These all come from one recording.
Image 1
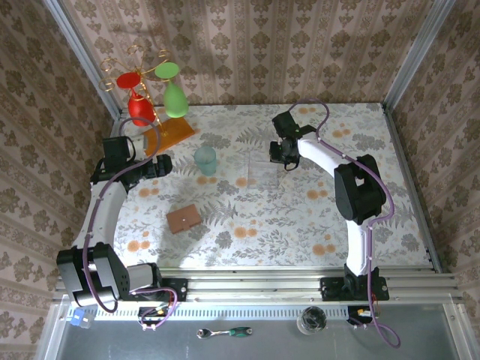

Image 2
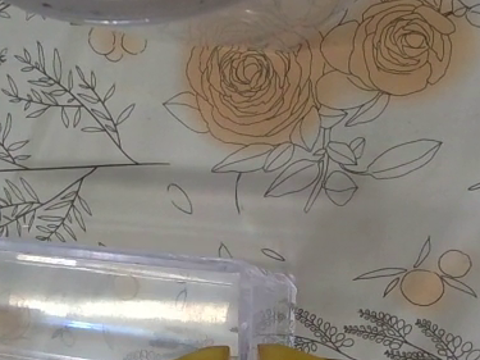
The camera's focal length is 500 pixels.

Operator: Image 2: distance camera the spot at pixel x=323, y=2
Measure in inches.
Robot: 5.4 inches
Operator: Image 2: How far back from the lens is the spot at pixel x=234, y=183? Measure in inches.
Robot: 5.8 inches
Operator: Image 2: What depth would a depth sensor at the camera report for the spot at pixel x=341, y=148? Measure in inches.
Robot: 5.6 inches
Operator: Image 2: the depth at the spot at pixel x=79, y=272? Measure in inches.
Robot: 6.4 inches
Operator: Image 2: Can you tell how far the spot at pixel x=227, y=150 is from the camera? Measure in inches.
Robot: 5.8 inches
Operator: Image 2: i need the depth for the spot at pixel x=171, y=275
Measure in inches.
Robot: 6.1 inches
